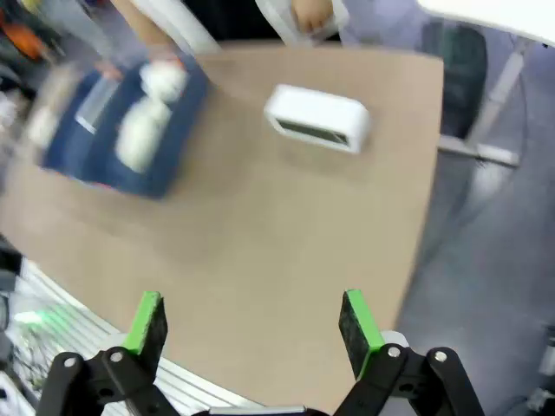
Between point (22, 347) and point (364, 168), the more distant from the lens is point (22, 347).
Looking through the camera, point (445, 358) is about 8.7 cm away.
Measured from the camera, point (448, 145) is 114.0 cm away.
Point (454, 206) has a depth from the camera of 111.8 cm.
Looking through the camera, point (516, 163) is about 103.7 cm away.
The image puts point (87, 195) at a depth of 61.2 cm.
